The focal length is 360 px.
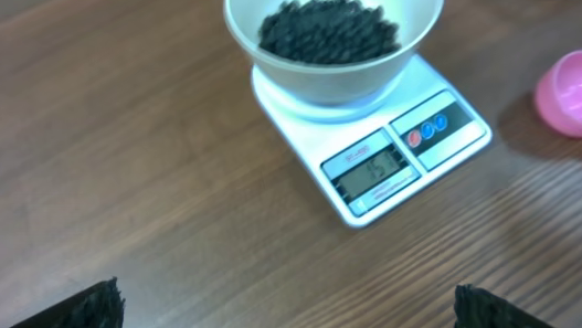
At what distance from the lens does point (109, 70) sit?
1.333 feet

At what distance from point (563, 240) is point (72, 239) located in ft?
1.36

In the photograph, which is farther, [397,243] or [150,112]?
[150,112]

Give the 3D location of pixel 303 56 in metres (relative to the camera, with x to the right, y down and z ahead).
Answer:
(0.011, -0.091, 0.310)

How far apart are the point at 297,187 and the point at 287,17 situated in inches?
6.21

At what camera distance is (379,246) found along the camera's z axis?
28.9 cm

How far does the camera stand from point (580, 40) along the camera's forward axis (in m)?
0.36

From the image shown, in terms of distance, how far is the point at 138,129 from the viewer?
365mm

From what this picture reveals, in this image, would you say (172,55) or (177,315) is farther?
(172,55)

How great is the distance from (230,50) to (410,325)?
12.74 inches

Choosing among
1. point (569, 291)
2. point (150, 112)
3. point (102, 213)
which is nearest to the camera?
point (569, 291)

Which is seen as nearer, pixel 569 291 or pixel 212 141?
pixel 569 291

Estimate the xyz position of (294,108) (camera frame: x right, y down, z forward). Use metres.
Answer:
(0.003, -0.048, 0.314)

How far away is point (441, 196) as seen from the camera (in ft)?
0.99

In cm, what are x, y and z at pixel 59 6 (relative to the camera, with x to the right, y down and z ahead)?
(-29.6, -20.1, 46.6)

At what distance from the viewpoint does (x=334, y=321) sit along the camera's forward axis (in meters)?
0.27

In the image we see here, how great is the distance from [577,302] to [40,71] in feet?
1.85

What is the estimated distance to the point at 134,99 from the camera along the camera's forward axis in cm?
38.4

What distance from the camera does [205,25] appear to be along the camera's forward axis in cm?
42.4

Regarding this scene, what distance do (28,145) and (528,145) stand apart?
0.48 metres

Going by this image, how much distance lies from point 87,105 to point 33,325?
371 millimetres

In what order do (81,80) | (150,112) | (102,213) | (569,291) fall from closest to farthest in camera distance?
(569,291) < (102,213) < (150,112) < (81,80)

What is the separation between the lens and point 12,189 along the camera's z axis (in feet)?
1.14
